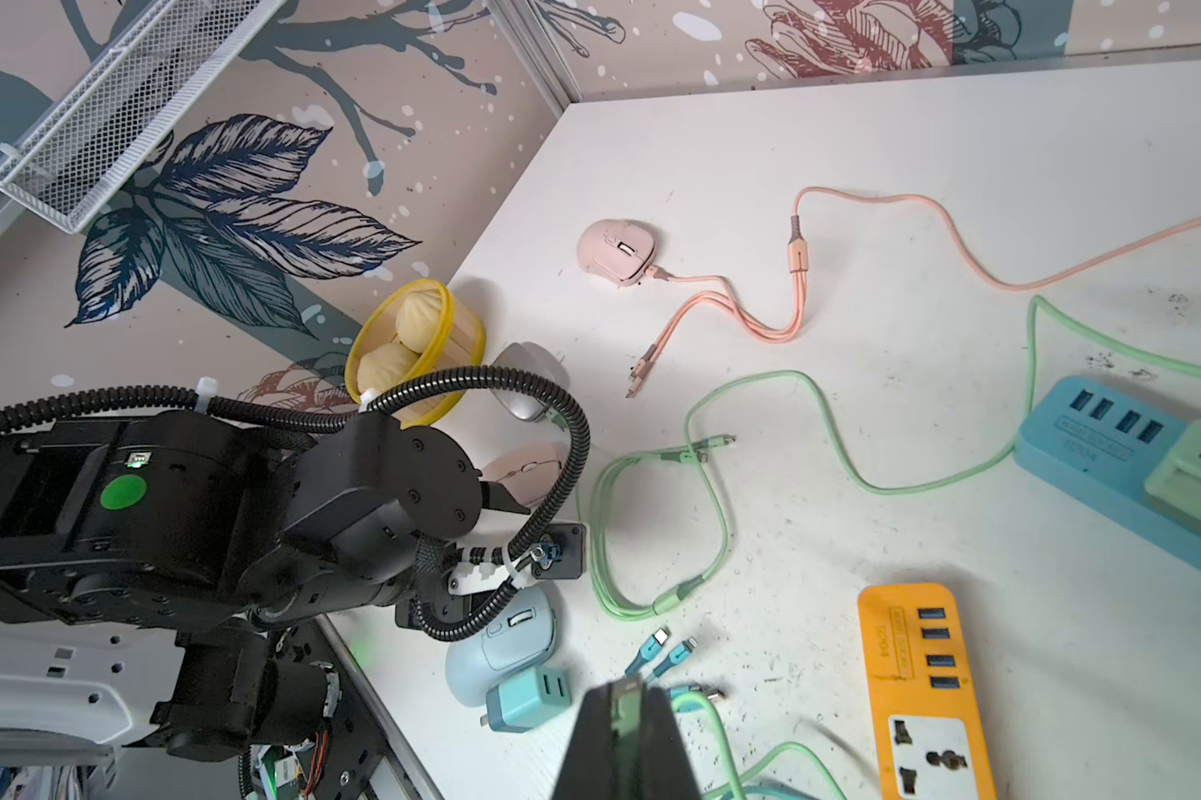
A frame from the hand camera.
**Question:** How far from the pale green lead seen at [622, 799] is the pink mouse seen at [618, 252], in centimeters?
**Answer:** About 51.3 cm.

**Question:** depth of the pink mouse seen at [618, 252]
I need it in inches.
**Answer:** 21.3 in, roughly.

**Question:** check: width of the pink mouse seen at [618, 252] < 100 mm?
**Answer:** yes

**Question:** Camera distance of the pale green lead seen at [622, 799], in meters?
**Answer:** Close to 0.071 m.

